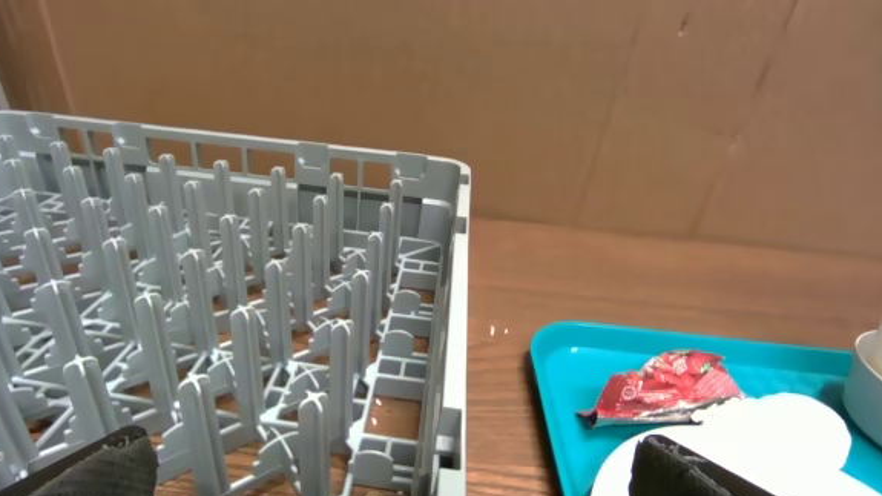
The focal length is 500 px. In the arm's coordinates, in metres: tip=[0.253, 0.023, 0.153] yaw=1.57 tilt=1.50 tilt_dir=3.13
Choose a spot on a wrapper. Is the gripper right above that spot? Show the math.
Wrapper: pixel (664, 389)
Spot straight below the gripper: below the image
Error right in the image ≈ 0.196 m
Error up in the image ≈ 0.186 m
Image right, in the arm's axes = (cos(yaw), sin(yaw)) = (cos(1.57), sin(1.57)) = (0.001, 1.000)
Image up, in the arm's axes = (-sin(yaw), cos(yaw)) = (-1.000, 0.001)
Move = error right · image right + error up · image up = 0.196 · (0.001, 1.000) + 0.186 · (-1.000, 0.001) = (-0.186, 0.196) m
Goal = tip + move = (0.253, 0.023) + (-0.186, 0.196) = (0.067, 0.219) m
Distance to move = √((-0.186)² + 0.196²) = 0.270 m
Lined up (within 0.02 m)? 0.270 ≥ 0.02, so no
